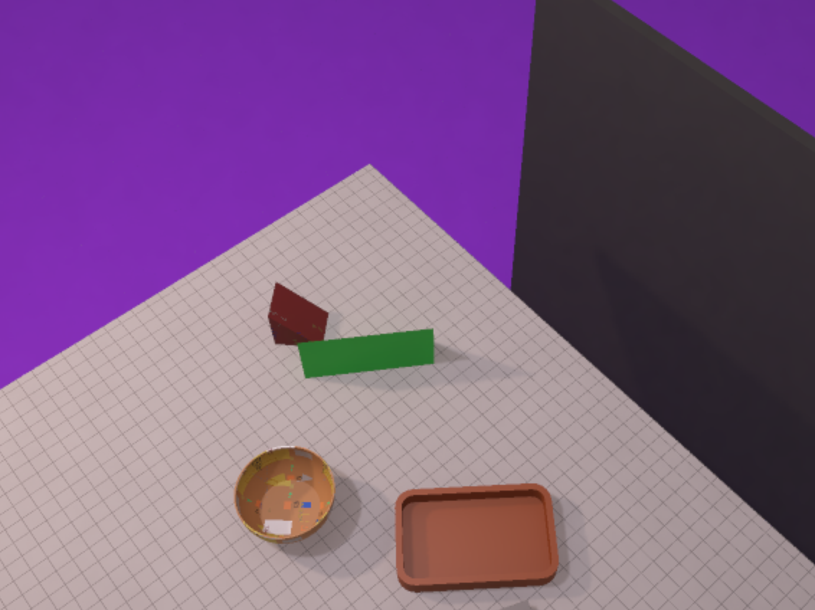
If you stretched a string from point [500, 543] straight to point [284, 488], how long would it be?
9.5 in
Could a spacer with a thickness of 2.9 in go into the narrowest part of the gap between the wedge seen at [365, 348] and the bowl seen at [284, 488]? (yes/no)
Yes
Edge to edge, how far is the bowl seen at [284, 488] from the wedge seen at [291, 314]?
6.2 in
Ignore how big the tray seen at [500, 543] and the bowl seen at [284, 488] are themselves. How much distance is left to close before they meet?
2.5 in
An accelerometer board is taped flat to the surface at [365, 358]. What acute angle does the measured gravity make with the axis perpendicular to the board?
90 deg
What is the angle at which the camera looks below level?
55 deg
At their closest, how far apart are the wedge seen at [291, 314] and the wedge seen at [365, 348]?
0.3 in
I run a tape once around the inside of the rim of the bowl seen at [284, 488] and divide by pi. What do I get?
4.0 in
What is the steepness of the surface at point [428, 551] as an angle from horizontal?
0 deg
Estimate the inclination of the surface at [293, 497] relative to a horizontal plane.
0 deg
